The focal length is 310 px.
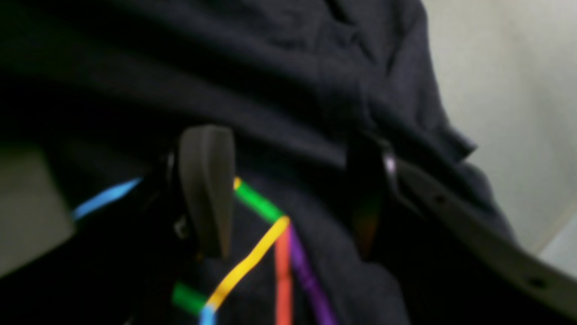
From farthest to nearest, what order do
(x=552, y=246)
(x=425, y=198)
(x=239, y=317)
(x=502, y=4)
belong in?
1. (x=502, y=4)
2. (x=552, y=246)
3. (x=239, y=317)
4. (x=425, y=198)

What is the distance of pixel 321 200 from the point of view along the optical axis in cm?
17.8

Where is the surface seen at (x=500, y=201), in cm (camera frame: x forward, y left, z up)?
(19.8, -13.7, -2.5)

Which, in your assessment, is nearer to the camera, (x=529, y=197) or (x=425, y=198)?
(x=425, y=198)

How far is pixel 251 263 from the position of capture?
162 millimetres

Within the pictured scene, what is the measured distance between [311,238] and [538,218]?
15.3 centimetres

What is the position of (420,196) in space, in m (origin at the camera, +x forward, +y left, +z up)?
(0.076, -0.033, -0.009)

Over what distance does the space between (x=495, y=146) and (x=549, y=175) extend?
0.137 ft

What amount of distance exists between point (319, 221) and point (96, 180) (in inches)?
4.53

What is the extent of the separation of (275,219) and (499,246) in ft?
0.396

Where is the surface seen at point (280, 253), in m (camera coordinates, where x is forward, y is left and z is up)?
(0.165, 0.004, -0.049)

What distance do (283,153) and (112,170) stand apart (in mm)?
83

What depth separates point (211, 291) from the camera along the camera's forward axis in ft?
0.511

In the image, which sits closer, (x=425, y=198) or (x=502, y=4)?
(x=425, y=198)

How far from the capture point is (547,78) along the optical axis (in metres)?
0.225

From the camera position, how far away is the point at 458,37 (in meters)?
0.226

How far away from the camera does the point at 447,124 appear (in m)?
0.198

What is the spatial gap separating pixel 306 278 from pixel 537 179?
0.170 m

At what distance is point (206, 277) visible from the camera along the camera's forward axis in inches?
6.18

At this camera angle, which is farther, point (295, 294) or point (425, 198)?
point (295, 294)

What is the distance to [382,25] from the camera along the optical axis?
0.711 ft

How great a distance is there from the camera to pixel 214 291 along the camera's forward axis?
15.6 cm

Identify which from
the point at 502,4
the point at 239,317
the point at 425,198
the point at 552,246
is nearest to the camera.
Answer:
the point at 425,198
